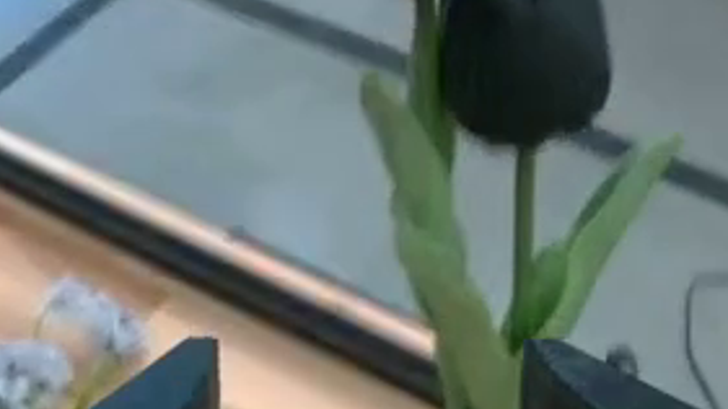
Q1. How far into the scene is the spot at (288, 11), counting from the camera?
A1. 78.8 in

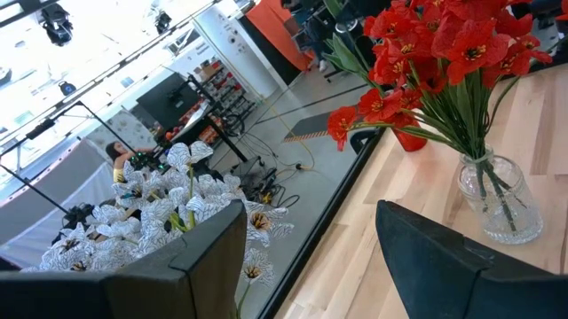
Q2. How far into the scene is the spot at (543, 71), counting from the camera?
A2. 20.8 in

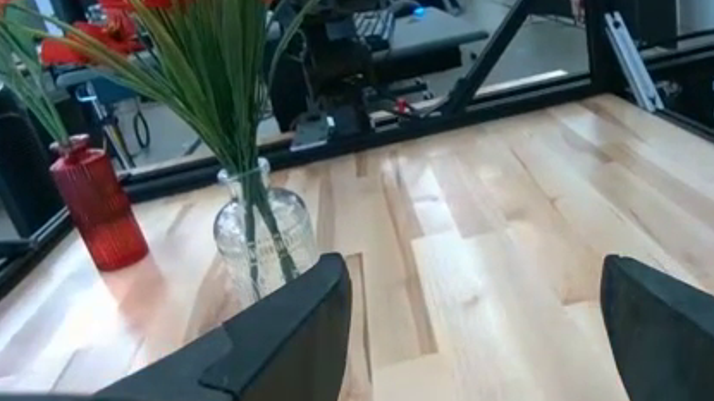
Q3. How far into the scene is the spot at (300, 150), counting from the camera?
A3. 29.4 in

